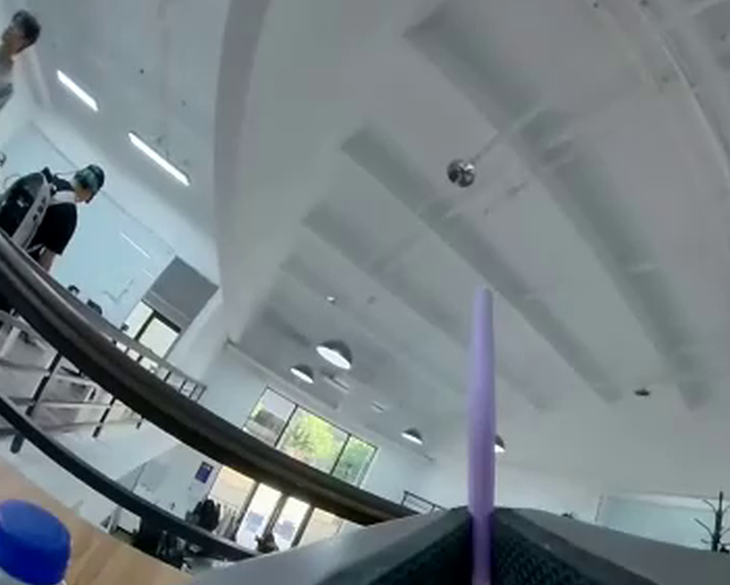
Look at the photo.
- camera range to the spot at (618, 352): 3.3 m
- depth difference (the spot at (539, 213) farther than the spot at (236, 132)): 0.9 m
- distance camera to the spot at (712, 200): 1.4 m
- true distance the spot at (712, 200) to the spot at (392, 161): 3.1 m
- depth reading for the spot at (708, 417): 2.6 m
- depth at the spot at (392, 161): 3.5 m
